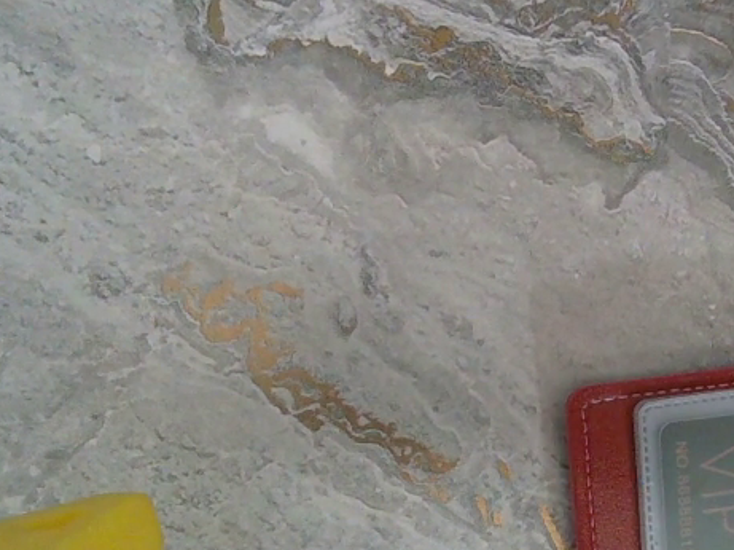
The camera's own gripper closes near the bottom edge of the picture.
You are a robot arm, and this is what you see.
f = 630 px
Input: Should the end effector go left or right so it's aligned with the wallet near (605,547)?
Output: right
Input: Would the gripper still be short of the wallet near (605,547) after advancing 4.9 centimetres in the direction it points?
Output: no
